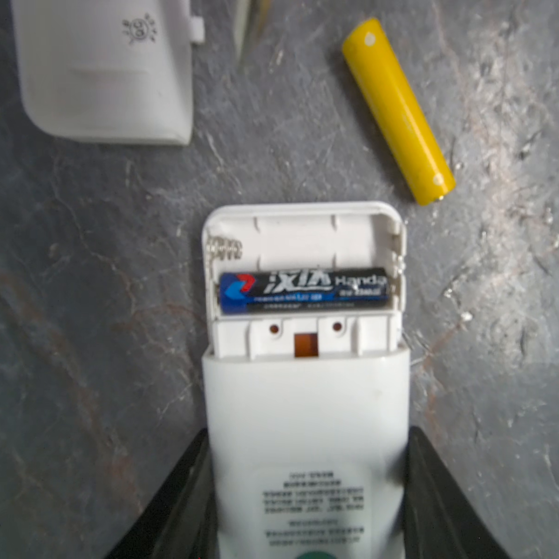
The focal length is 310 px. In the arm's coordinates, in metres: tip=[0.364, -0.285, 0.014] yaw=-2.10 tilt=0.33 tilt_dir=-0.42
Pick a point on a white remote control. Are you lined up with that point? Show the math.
White remote control: at (305, 402)
Where the gripper would land: (307, 451)
Offset right in the picture: about 0.001 m
Offset up in the picture: about 0.022 m
Picture right, in the arm's axes = (cos(yaw), sin(yaw)) = (cos(-2.10), sin(-2.10)) = (-0.505, -0.863)
Picture up, in the arm's axes = (-sin(yaw), cos(yaw)) = (0.863, -0.505)
Move = offset right * picture right + offset up * picture up = 0.001 * (-0.505, -0.863) + 0.022 * (0.863, -0.505) = (0.018, -0.012) m
New position = tip + move = (0.364, -0.285) + (0.018, -0.012) = (0.382, -0.297) m
Length of the move = sqrt(0.018^2 + (-0.012)^2) = 0.022 m
Lined up (within 0.02 m)? 0.022 >= 0.02, so no
